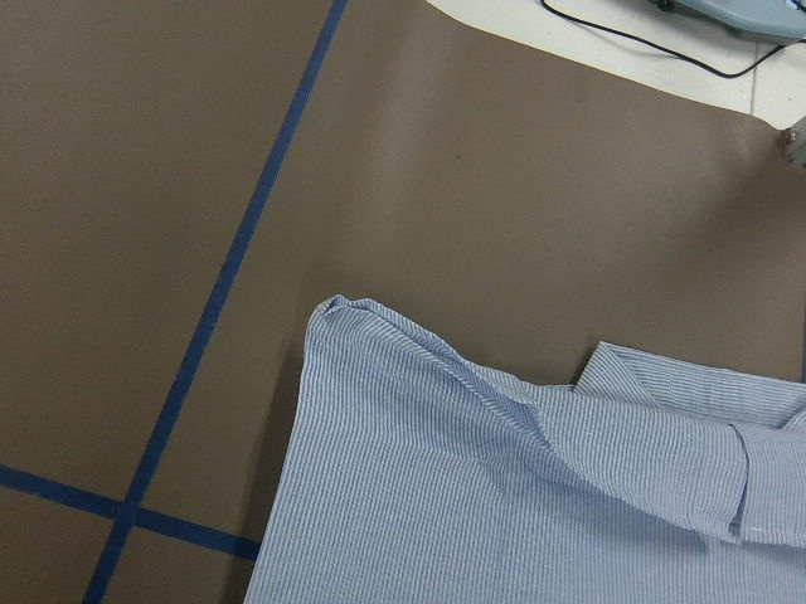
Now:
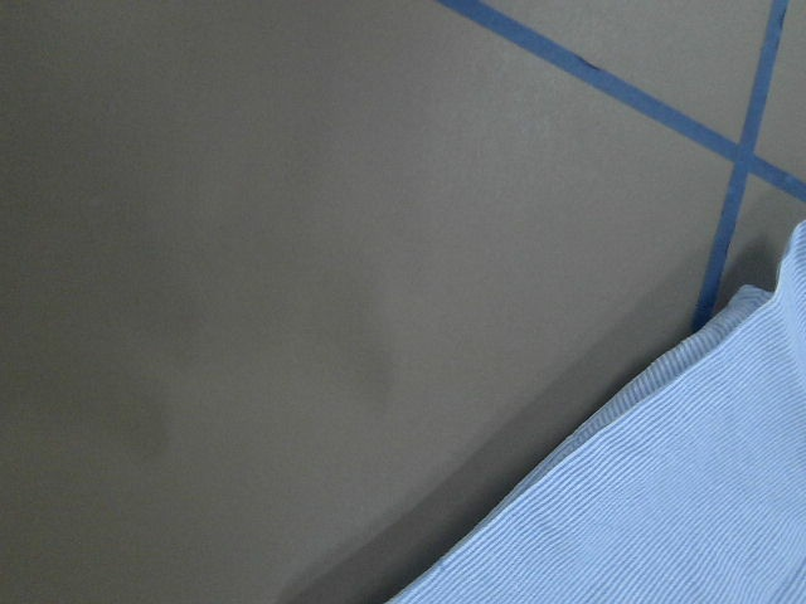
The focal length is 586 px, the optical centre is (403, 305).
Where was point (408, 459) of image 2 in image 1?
out of view
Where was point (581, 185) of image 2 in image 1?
out of view
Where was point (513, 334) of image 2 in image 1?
out of view
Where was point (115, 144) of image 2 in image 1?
out of view
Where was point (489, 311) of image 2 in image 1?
out of view
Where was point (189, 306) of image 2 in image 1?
out of view
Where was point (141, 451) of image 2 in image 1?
out of view
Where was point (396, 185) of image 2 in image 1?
out of view
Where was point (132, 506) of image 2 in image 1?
out of view
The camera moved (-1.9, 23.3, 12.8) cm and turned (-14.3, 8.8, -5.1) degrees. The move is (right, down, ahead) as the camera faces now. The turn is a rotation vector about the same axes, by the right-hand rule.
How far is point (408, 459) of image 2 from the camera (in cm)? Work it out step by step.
Match in image 1: out of view, so can't triangulate
Depth ≈ 23.3 cm
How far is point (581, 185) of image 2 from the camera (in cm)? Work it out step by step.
Match in image 1: out of view, so can't triangulate
Depth ≈ 26.1 cm
